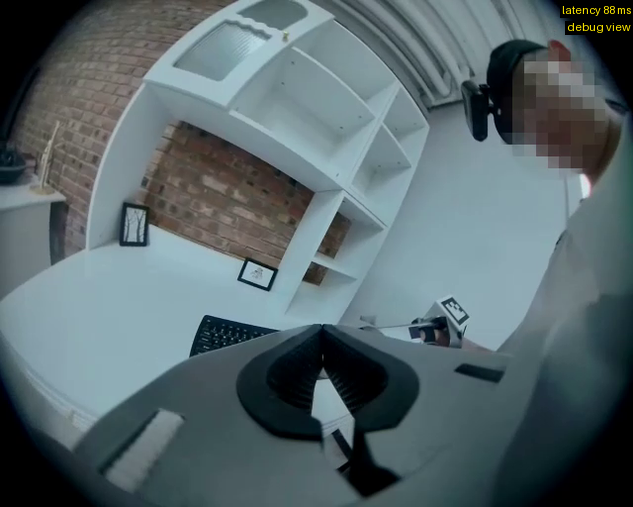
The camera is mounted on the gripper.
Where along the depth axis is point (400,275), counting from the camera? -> ~78.6 cm
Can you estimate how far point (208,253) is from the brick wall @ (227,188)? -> ~29.4 cm
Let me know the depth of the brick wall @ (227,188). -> ~56.7 cm
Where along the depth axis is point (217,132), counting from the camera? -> ~39.1 cm
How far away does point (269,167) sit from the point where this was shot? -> ~61.8 cm
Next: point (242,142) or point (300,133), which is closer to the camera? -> point (242,142)
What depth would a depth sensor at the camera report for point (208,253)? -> ~53.9 cm
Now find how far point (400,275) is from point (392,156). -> ~62.7 cm
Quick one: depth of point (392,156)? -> ~60.8 cm
